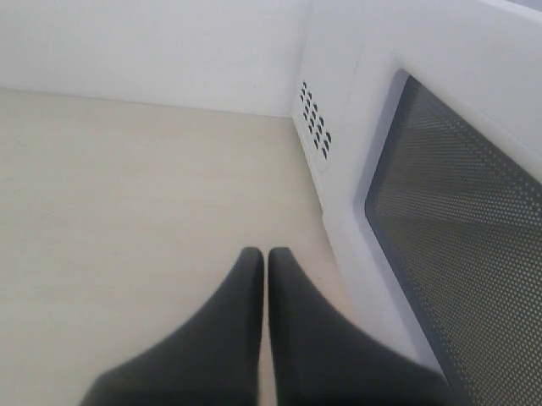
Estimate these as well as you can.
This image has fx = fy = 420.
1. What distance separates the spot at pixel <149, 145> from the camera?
55.4 cm
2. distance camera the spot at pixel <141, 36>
59.2 cm
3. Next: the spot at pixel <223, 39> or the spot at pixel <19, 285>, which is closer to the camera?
the spot at pixel <19, 285>
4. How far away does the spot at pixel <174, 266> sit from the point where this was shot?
37.6 cm
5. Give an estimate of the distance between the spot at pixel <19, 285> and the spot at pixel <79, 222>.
8.6 cm
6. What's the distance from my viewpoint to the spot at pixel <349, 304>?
36.4 cm
